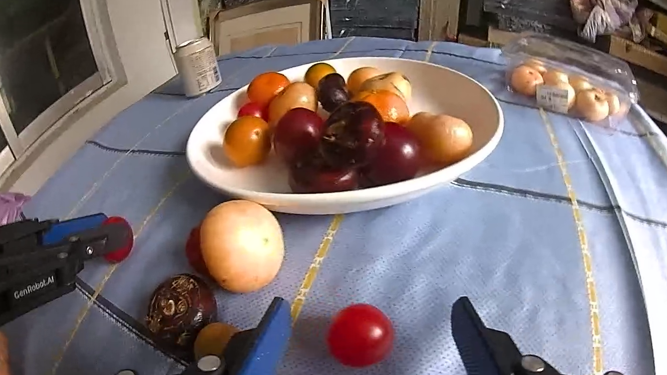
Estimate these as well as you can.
With the camera as the reference point, is the orange fruit at column 267, row 84 closer or farther than the blue cloth at column 584, row 241?
=> Farther.
Up or down in the image: which way must the red tomato at column 362, row 333 move to reach the dark purple fruit at column 353, row 127?
=> Up.
which direction does the blue cloth at column 584, row 241 need to be dragged to reach the pale round fruit at column 242, row 245, right or left?
=> Left.
Which way across the photo must the red tomato at column 362, row 333 be dragged so that it reaches the pale round fruit at column 242, row 245? Answer right or left.
=> Left.
